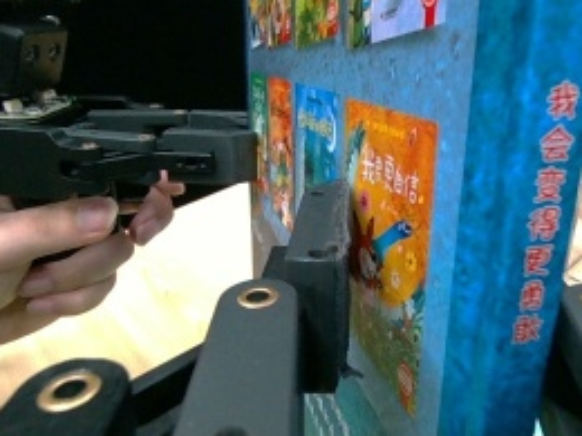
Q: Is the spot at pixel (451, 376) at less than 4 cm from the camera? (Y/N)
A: N.
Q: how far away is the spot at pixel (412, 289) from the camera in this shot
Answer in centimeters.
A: 9.2
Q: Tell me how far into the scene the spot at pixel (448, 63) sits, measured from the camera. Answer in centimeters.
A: 6.1
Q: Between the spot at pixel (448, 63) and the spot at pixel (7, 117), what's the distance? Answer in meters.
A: 0.217
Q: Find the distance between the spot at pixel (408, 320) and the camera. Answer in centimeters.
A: 9.6
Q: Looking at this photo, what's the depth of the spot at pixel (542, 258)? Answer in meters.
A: 0.068
